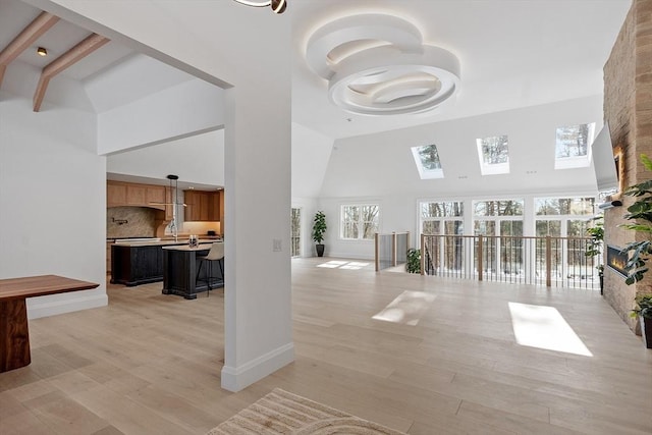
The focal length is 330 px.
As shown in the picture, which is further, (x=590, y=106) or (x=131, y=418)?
(x=590, y=106)

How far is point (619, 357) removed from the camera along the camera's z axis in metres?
3.12

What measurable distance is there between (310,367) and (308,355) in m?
0.28

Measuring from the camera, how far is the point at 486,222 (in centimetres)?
990

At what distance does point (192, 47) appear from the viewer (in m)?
2.22

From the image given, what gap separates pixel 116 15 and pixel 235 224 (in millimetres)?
1436

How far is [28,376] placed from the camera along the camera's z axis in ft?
9.03

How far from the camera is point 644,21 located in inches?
138

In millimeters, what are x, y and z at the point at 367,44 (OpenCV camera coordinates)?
(551, -2313, 4395)

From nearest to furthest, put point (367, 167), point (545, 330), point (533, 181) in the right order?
1. point (545, 330)
2. point (533, 181)
3. point (367, 167)

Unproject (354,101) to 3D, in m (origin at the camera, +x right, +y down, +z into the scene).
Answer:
(0.50, -2.05, 5.82)

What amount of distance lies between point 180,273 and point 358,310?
3.21 metres

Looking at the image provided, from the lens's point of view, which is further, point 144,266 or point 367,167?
point 367,167

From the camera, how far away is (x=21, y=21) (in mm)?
3041

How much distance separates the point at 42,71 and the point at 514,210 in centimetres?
1059

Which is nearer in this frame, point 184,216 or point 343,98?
point 343,98

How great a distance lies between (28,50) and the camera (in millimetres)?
3701

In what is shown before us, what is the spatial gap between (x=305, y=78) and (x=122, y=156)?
4.01 meters

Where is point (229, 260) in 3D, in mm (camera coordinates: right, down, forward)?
(-743, 330, 2541)

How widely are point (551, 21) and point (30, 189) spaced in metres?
6.83

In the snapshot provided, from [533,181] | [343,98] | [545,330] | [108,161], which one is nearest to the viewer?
[545,330]

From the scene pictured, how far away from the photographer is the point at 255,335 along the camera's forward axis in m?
2.66

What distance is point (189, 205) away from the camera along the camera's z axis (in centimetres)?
967
